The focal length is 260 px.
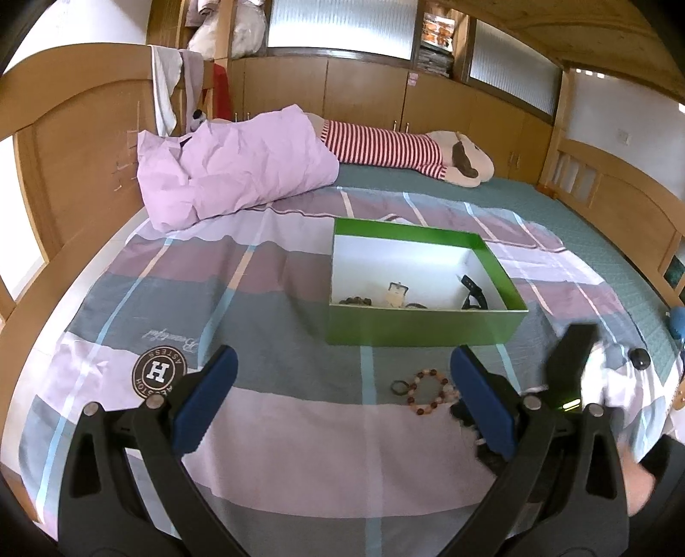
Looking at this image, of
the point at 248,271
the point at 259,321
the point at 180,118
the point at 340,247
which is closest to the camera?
the point at 259,321

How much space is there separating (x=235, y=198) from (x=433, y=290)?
44.8 cm

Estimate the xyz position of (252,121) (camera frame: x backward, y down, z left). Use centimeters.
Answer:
(-63.3, -43.1, 25.8)

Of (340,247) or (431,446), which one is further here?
(340,247)

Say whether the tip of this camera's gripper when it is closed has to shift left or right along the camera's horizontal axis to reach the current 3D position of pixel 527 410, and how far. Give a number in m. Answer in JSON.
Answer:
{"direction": "right", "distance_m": 0.058}

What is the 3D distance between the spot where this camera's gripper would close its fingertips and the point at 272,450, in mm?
167

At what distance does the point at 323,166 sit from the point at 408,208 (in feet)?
0.844

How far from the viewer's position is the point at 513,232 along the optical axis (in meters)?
0.654

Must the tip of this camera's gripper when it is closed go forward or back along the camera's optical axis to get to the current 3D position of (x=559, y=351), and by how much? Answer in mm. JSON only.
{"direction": "back", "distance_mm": 23}

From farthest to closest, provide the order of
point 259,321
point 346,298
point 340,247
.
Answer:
point 340,247
point 346,298
point 259,321

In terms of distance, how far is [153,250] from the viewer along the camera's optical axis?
1.383ft

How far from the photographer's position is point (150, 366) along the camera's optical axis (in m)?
0.244

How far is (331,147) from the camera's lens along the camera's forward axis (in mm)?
929

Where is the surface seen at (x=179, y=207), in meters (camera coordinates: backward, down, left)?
(-0.454, -0.133, 0.336)

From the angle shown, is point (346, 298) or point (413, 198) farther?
point (413, 198)

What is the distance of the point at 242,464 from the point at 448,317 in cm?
27.3

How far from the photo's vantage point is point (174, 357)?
26.4 centimetres

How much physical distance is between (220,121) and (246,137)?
384mm

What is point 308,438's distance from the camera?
0.720ft

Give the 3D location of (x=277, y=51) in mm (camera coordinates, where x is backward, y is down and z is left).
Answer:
(-887, -1042, 310)

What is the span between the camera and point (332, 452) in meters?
0.210

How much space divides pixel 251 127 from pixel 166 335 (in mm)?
589

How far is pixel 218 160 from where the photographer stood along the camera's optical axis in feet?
1.755

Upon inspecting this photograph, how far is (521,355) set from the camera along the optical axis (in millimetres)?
315

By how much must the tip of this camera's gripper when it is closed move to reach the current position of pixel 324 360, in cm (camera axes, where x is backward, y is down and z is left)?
(-16.7, 6.9, 2.1)

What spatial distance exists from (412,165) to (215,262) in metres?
0.872

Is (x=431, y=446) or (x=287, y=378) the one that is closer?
(x=431, y=446)
